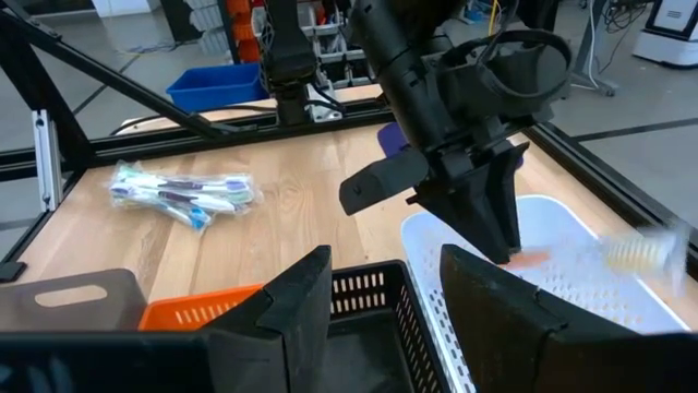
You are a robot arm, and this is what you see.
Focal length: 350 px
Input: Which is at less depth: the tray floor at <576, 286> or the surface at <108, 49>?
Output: Closer: the tray floor at <576, 286>
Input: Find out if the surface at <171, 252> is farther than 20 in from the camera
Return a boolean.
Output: False
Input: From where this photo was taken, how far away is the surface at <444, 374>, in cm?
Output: It's about 22.6 cm away.
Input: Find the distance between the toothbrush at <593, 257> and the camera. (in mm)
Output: The toothbrush at <593, 257> sits about 271 mm away.
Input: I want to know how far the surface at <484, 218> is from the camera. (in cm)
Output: 23.1 cm, roughly.
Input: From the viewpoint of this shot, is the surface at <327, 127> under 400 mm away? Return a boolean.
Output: False
